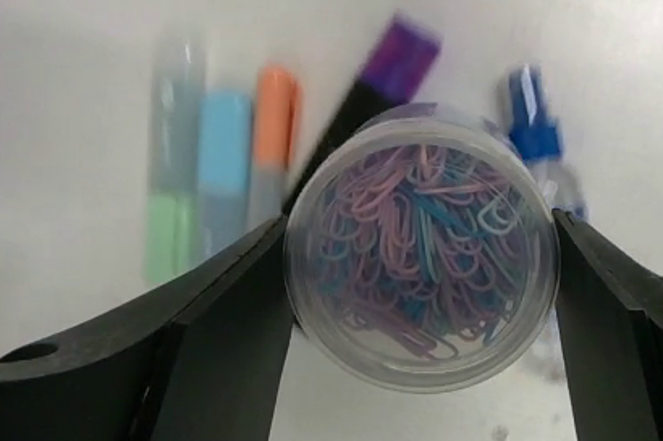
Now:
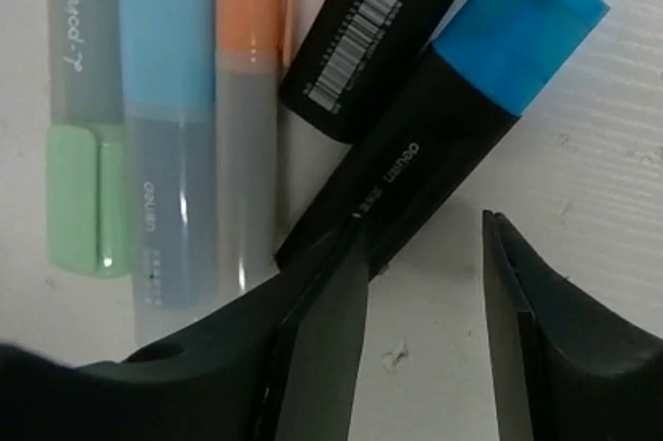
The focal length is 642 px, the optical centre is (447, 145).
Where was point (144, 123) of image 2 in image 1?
[208, 195]
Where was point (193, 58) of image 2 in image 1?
[239, 162]
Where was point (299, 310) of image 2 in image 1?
on the gripper
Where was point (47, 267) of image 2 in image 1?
[127, 289]
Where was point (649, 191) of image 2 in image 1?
hidden
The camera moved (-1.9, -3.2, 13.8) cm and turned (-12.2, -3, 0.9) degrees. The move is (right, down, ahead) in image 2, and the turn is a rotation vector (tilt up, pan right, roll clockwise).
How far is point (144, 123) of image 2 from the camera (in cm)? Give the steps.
Same point in image 1: (208, 195)
Lens distortion: small
Corrected for the turn = (208, 195) rotated by (12.2, 3, -0.9) degrees = (244, 61)
Disparity in x = 244 - 144 = 100 px
Pixels from centre = 244 - 447 = -203 px
Depth = (focal length * move right - pixels from centre * move ahead) / disparity = (642 * (-1.9) - (-203) * 13.8) / 100 = (-1219.8 - (-2801.4)) / 100 = 1581.6 / 100 = 15.8 cm
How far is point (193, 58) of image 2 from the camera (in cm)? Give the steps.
Same point in image 1: (239, 162)
Lens distortion: small
Corrected for the turn = (239, 162) rotated by (12.2, 3, -0.9) degrees = (272, 28)
Disparity in x = 272 - 193 = 79 px
Pixels from centre = 272 - 447 = -175 px
Depth = (focal length * move right - pixels from centre * move ahead) / disparity = (642 * (-1.9) - (-175) * 13.8) / 79 = (-1219.8 - (-2415)) / 79 = 1195.2 / 79 = 15.1 cm
